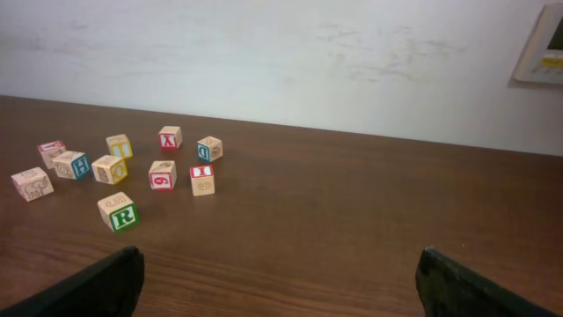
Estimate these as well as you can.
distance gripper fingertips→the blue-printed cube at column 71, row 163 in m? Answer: About 0.43m.
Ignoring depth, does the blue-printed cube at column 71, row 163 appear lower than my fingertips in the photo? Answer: No.
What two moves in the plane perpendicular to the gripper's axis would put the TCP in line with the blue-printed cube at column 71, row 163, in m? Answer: Left: 0.30m, down: 0.11m.
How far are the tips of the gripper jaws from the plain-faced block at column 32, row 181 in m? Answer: About 0.42m.
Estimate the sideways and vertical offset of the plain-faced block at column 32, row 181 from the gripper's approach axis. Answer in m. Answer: Left: 0.32m, down: 0.11m.
